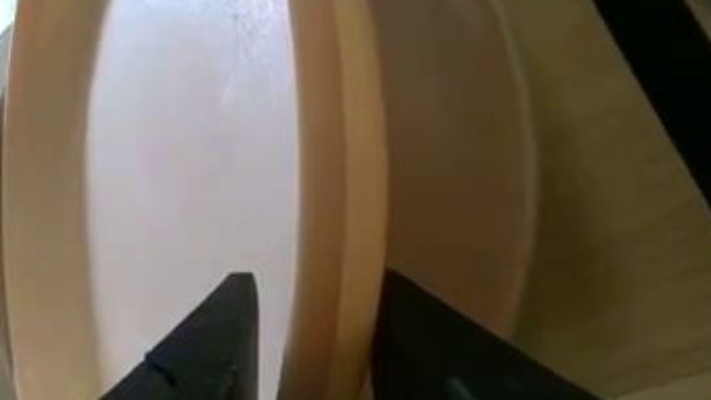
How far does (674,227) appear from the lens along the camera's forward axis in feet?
0.463

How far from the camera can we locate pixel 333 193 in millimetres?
84

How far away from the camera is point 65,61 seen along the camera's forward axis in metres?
0.209

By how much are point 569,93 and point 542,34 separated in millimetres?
15

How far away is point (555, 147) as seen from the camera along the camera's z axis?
0.153m

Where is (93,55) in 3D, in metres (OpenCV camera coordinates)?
(-0.083, -0.046, 0.203)

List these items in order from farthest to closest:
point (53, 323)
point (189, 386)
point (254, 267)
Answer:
point (53, 323), point (254, 267), point (189, 386)

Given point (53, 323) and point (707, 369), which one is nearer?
point (707, 369)

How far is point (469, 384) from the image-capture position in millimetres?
72

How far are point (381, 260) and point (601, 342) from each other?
0.075 m

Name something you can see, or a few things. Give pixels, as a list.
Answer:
- peach plate [456, 166]

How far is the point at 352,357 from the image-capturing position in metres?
0.088

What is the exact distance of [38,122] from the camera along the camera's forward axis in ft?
0.691

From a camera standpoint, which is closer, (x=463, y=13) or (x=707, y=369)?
(x=707, y=369)

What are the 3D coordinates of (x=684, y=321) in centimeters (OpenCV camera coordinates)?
(6.1, 2.3, 13.9)

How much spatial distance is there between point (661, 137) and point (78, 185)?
162 mm

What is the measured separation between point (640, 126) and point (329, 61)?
8.5 cm

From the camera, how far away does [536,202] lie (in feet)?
0.502
